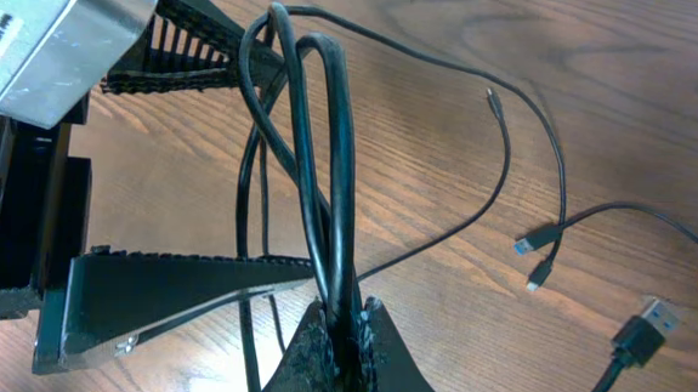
Find the depth of pixel (x=471, y=147).
[A] 406 millimeters
[B] 265 millimeters
[A] 406 millimeters
camera to pixel (x=633, y=291) distance pls
[A] 681 millimeters
[B] 1314 millimeters
[C] 353 millimeters
[D] 2537 millimeters
[C] 353 millimeters
At what distance from the camera does the USB plug at (x=646, y=323) appear?
[A] 554 millimeters
[B] 215 millimeters
[C] 345 millimeters
[C] 345 millimeters
